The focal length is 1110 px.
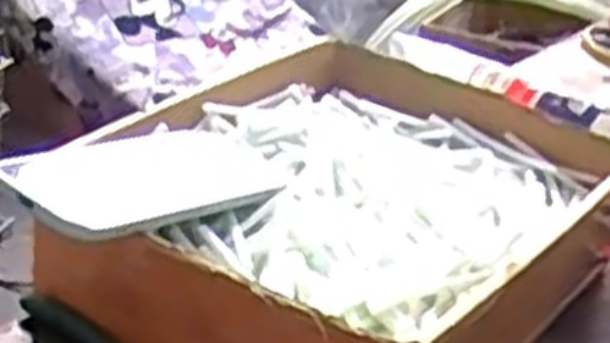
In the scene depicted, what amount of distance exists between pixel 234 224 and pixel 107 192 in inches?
3.30

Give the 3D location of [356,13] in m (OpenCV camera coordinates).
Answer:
(0.098, -0.305, 2.170)

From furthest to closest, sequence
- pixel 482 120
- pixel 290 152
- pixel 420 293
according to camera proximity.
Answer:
pixel 482 120 > pixel 290 152 > pixel 420 293

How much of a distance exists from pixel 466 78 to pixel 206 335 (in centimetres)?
32.6

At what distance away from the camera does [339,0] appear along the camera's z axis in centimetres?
215.3

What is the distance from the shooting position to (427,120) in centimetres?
77.4

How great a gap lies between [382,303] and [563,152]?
9.32 inches

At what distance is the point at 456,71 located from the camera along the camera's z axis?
80.3cm

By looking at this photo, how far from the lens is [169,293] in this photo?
1.852 feet

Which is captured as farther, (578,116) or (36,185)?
(578,116)

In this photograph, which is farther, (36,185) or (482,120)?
(482,120)

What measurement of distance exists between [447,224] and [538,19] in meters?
0.962

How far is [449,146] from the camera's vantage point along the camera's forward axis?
0.755 metres

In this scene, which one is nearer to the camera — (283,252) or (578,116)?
(283,252)

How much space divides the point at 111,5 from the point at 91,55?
0.089 meters

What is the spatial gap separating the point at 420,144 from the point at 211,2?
70.4cm

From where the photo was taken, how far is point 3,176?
1.835 feet

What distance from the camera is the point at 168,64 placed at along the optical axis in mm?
1291

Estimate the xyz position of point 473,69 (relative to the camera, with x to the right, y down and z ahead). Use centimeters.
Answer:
(11.7, -7.1, 80.1)

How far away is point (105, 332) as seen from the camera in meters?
0.622

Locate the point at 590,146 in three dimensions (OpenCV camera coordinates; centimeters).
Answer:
(18.3, -1.6, 74.7)

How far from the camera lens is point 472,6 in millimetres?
1534

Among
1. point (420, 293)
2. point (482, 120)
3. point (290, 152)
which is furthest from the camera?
point (482, 120)
